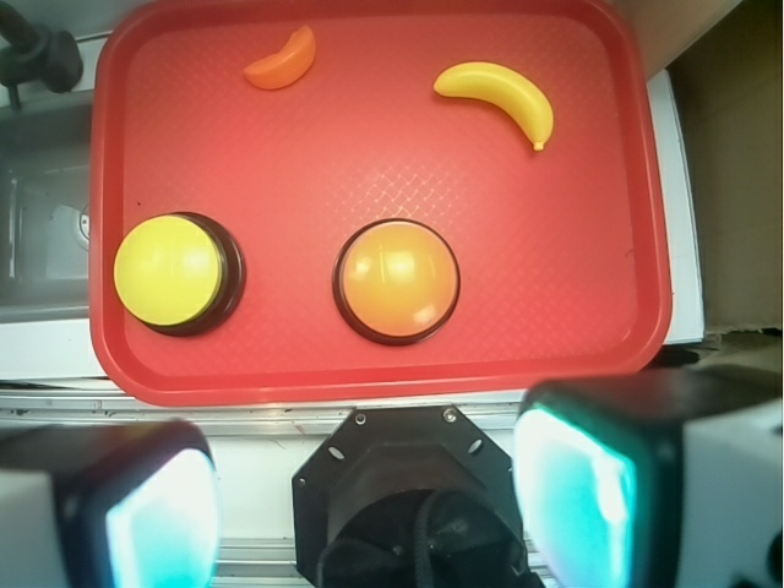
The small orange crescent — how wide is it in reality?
0.026 metres
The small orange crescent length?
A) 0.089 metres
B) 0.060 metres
B
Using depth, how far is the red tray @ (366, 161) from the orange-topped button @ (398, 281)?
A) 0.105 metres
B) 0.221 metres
A
